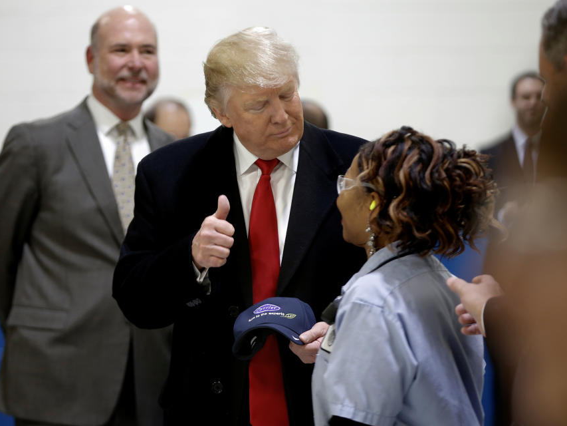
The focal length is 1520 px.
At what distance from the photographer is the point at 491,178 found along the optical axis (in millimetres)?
2870

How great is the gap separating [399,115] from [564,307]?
270 inches

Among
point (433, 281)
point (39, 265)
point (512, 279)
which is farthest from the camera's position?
point (39, 265)

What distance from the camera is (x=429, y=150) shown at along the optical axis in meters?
2.76

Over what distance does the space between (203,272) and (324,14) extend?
17.0 ft

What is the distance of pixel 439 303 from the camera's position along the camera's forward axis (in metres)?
2.77

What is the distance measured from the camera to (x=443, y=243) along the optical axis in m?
2.77

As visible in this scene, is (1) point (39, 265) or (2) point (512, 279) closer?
(2) point (512, 279)

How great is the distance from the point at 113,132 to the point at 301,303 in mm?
2155

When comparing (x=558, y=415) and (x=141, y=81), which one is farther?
(x=141, y=81)

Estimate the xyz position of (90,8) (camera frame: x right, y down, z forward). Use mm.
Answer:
(-1071, -1132, 8415)

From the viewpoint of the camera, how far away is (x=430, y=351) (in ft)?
8.72

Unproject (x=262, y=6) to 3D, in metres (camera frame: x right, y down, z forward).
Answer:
(-0.12, -1.15, 8.45)

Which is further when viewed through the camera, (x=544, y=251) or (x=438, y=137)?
(x=438, y=137)

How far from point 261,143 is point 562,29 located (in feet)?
2.77

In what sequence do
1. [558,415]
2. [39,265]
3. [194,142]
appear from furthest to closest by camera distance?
[39,265] > [194,142] > [558,415]

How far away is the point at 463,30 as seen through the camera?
8.30 meters

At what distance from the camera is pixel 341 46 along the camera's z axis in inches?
331

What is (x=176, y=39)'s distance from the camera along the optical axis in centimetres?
847

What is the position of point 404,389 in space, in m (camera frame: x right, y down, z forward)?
(0.21, 0.31, 2.65)

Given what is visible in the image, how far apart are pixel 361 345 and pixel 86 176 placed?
8.18 ft

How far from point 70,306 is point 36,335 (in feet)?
0.48

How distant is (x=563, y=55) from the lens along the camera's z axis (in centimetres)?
272
